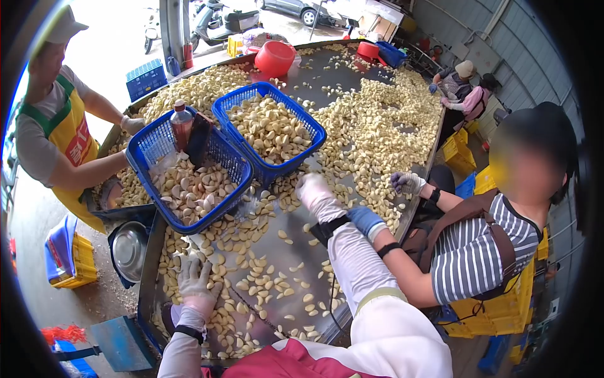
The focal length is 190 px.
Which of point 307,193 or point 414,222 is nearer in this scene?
point 307,193

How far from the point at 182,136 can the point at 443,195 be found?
0.90 meters

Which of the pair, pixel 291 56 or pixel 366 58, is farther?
pixel 366 58

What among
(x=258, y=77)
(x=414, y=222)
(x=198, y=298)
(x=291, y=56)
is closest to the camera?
(x=198, y=298)

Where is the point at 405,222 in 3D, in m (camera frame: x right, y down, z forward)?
(0.408, 0.132, 0.625)

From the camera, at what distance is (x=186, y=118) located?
44.0 centimetres

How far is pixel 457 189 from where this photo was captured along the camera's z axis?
4.271ft

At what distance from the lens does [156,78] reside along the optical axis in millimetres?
1617

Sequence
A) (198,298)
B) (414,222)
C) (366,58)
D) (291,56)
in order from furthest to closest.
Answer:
(366,58)
(291,56)
(414,222)
(198,298)

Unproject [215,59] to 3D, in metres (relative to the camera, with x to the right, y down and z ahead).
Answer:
(-1.247, -1.966, 2.308)

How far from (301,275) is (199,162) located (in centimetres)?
51.4

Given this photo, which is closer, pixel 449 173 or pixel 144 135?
pixel 144 135

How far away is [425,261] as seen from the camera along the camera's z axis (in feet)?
1.35

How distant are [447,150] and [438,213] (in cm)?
240.6

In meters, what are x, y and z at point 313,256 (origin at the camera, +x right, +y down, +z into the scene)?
(0.063, 0.243, 0.645)

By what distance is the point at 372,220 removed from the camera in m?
0.51

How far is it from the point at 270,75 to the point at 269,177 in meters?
0.70

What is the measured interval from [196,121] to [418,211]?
0.81 m

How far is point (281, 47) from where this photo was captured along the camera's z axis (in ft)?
2.74

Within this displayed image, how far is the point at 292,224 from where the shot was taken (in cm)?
66.0

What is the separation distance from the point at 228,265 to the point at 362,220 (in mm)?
394

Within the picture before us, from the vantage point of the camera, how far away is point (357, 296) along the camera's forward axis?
33.3cm

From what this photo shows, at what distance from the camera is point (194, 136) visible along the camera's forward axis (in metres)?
0.47
